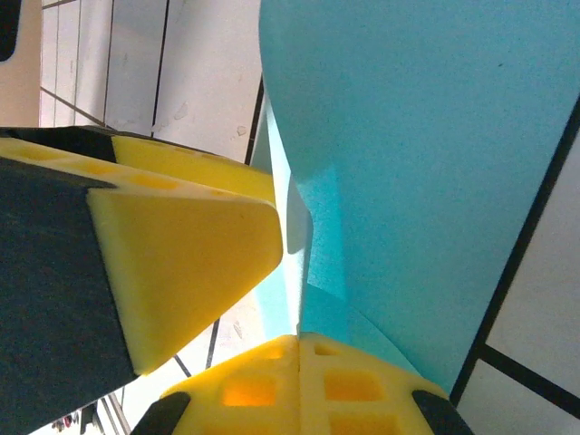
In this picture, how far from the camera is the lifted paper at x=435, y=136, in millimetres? ~88 mm
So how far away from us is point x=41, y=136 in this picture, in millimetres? ~117 mm
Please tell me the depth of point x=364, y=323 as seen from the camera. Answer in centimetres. ~10.4 cm
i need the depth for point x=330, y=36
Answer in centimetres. ~11.2 cm
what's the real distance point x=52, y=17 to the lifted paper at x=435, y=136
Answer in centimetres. ~51.5 cm
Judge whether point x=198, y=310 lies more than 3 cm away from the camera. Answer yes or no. yes
